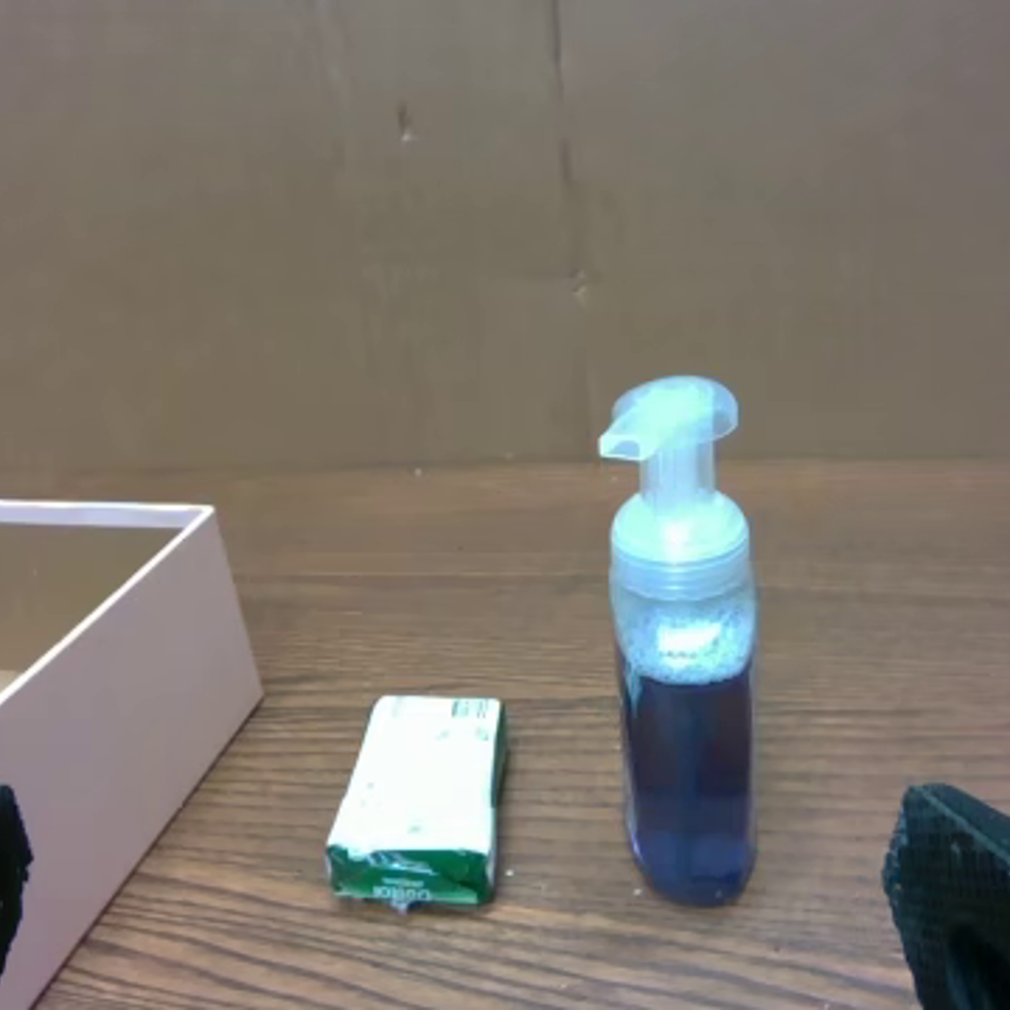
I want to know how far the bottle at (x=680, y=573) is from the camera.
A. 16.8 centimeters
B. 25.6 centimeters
B
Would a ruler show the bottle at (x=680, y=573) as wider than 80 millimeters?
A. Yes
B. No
B
